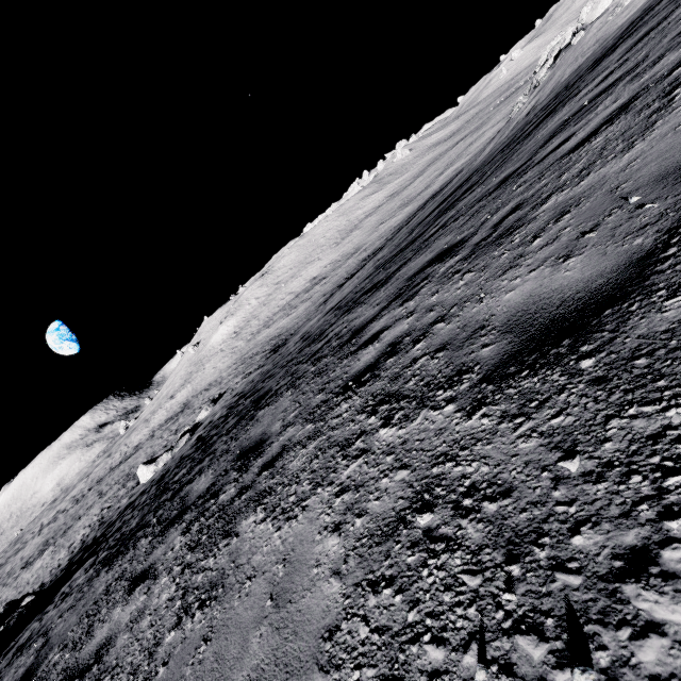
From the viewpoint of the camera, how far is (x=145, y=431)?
6244 cm

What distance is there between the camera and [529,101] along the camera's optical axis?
47.3 feet

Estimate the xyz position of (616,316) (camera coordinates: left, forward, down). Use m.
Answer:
(-1.24, 1.53, -0.11)

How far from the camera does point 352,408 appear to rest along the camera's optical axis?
3.15 m

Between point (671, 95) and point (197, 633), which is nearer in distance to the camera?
point (197, 633)

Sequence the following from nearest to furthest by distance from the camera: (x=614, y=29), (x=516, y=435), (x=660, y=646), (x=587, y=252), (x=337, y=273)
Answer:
(x=660, y=646) → (x=516, y=435) → (x=587, y=252) → (x=614, y=29) → (x=337, y=273)

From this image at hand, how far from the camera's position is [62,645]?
4.46 meters

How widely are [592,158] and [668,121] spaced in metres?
0.77

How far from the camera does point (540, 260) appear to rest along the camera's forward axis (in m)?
2.57

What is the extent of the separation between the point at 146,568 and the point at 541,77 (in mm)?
21010

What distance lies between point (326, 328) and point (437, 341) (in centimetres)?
754

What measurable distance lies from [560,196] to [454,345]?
6.91 feet

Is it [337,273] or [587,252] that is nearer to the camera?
[587,252]

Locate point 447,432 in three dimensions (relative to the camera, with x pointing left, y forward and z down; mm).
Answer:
(-566, 1804, 488)

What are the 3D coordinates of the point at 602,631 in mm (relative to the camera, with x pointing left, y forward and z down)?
(-610, 792, 676)

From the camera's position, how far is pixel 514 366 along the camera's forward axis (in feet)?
5.92

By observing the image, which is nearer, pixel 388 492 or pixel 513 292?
pixel 388 492

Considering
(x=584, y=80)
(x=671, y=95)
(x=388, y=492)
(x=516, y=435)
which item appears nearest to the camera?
(x=516, y=435)

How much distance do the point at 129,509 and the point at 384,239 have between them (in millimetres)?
29843

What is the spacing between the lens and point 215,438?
978 centimetres

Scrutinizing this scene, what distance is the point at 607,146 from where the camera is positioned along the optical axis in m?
3.44

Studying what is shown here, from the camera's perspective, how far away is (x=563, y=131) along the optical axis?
5.77 m

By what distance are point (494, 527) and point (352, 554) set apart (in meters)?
0.75
